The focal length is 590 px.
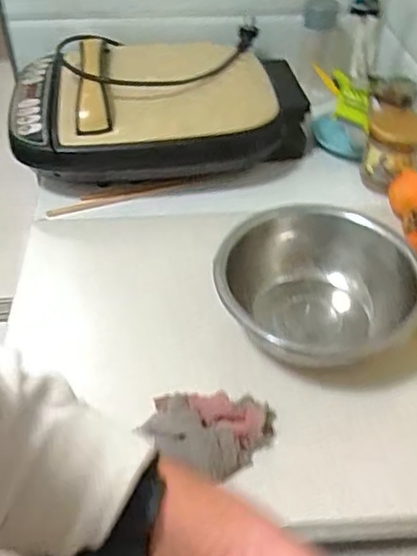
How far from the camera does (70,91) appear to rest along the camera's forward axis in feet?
2.62

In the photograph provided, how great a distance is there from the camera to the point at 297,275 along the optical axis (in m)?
0.70

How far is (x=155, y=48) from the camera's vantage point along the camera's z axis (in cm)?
96.7

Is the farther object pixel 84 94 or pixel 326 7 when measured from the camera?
pixel 326 7

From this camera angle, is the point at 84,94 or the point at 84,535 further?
the point at 84,94

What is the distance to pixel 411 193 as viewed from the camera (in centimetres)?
75.6

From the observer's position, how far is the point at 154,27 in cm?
95.7

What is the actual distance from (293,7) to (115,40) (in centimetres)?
30.8

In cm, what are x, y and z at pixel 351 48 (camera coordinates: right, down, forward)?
(22.6, -36.3, 91.3)

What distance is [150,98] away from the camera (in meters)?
0.81

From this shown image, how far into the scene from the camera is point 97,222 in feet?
2.60

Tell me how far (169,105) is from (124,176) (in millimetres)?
119

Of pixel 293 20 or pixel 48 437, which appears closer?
pixel 48 437

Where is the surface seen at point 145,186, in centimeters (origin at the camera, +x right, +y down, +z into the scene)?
(-8.9, -13.0, 82.6)

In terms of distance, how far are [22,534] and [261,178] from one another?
0.63 metres

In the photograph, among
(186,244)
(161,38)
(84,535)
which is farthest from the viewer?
(161,38)

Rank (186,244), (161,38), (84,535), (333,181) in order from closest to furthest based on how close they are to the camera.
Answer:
(84,535)
(186,244)
(333,181)
(161,38)

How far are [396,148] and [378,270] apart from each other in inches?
8.47

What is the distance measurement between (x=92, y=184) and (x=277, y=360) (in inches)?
14.85

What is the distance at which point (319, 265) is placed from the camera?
0.69m

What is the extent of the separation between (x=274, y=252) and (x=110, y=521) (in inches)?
14.74

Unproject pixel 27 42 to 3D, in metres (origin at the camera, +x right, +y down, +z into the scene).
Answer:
(-0.320, -0.415, 1.019)

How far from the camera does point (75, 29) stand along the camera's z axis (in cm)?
95.7
